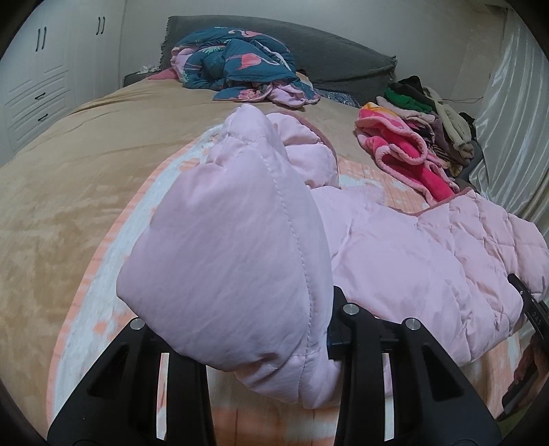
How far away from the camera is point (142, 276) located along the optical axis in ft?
0.200

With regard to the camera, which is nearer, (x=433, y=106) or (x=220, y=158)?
(x=220, y=158)

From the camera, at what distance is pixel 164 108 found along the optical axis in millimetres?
679

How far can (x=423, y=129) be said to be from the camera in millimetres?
1229

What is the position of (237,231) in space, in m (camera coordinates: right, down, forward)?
(-0.012, 0.004, 0.066)

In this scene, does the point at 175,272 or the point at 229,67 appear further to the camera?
the point at 229,67

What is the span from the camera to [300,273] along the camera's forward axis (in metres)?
0.070

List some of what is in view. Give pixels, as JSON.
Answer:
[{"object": "bed", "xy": [69, 178]}]

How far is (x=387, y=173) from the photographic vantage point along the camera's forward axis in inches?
24.58

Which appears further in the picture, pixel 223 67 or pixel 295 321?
pixel 223 67

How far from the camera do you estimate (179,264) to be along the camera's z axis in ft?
0.201

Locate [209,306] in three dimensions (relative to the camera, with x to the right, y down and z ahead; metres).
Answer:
(-0.020, 0.028, 0.060)

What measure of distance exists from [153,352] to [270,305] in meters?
0.054

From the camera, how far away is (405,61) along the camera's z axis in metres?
1.346

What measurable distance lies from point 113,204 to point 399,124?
0.919 meters

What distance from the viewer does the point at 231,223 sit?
0.217ft

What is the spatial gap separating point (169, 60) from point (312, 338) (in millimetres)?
2149
